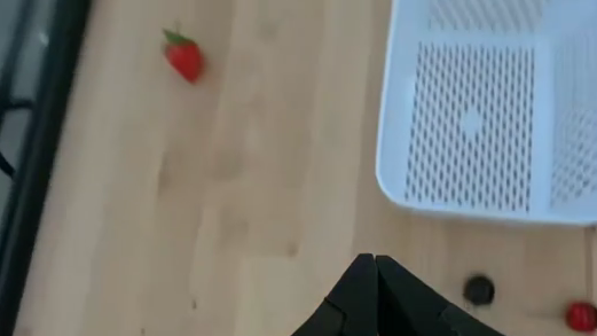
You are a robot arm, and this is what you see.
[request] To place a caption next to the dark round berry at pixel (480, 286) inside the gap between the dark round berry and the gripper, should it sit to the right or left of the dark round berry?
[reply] Left.
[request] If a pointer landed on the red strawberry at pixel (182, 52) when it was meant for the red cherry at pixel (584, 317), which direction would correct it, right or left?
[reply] Right.
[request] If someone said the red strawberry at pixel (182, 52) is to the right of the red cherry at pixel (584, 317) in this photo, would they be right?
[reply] No.
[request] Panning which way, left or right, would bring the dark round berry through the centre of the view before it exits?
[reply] Right.
